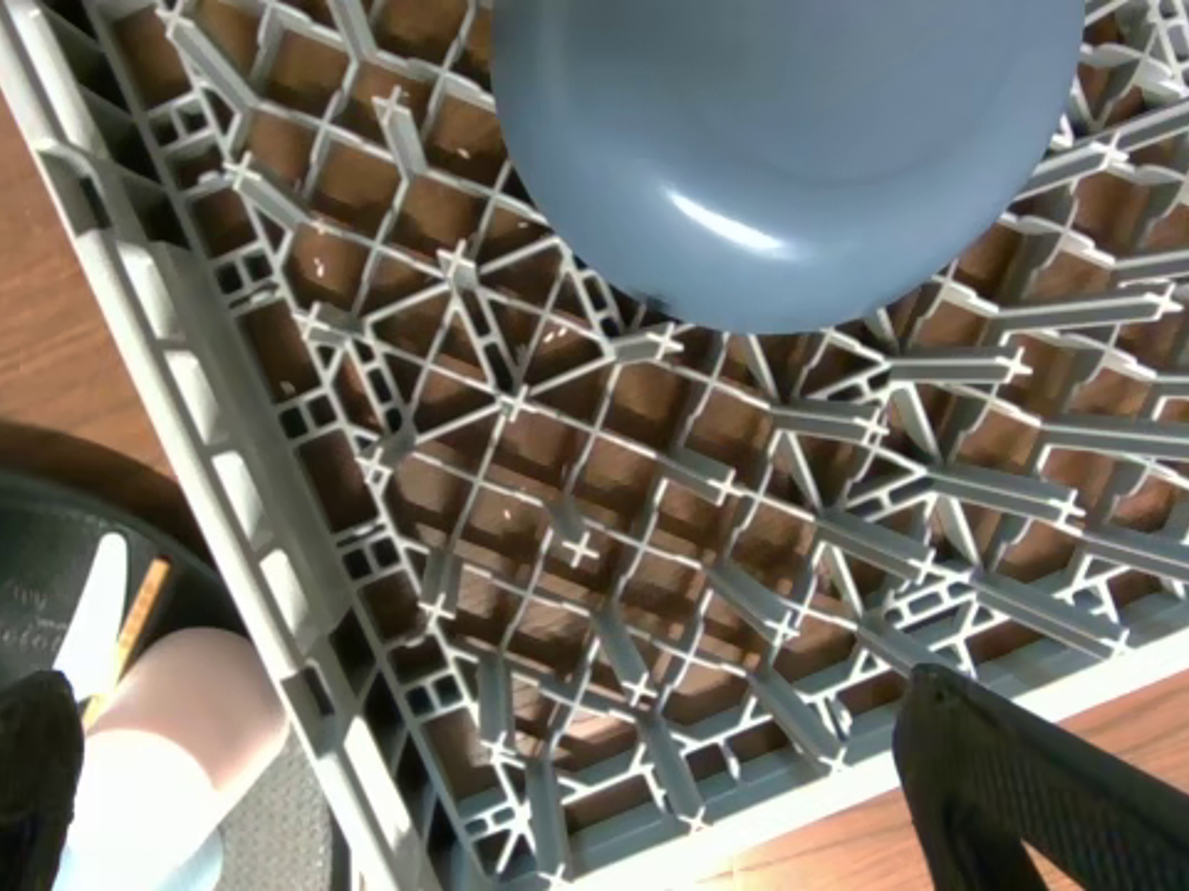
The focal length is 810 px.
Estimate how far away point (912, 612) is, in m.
0.357
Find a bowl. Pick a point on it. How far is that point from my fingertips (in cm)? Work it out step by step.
Where the fingertips would meet: at (486, 736), depth: about 9.5 cm
Bowl: at (774, 149), depth: about 24.4 cm
Forward = object depth - fingertip depth = 24.4 - 9.5 = 14.9 cm
Right of the fingertips: about 8.7 cm
Down from the fingertips: about -12.4 cm
Straight-line distance = sqrt(forward^2 + right^2 + down^2) = sqrt(14.9^2 + 8.7^2 + (-12.4)^2) = 21.2 cm
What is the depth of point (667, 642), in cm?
36.3
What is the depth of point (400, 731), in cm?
35.0
